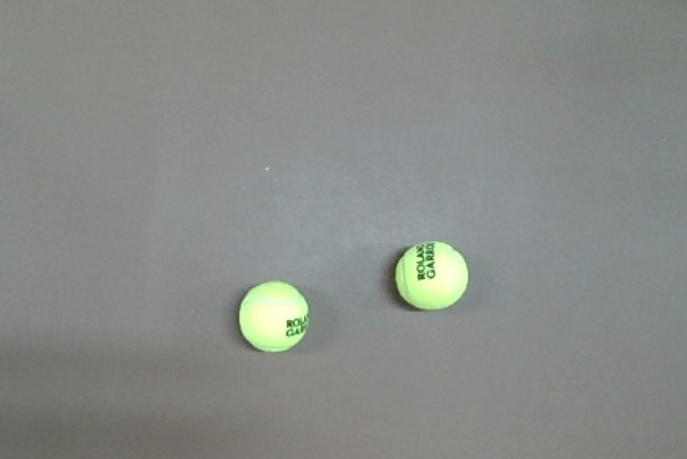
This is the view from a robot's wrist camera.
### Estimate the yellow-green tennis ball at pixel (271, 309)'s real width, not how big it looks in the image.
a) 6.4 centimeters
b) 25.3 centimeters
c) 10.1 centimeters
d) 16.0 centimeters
a

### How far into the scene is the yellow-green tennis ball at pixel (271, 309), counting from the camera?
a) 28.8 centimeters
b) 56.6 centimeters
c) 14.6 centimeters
b

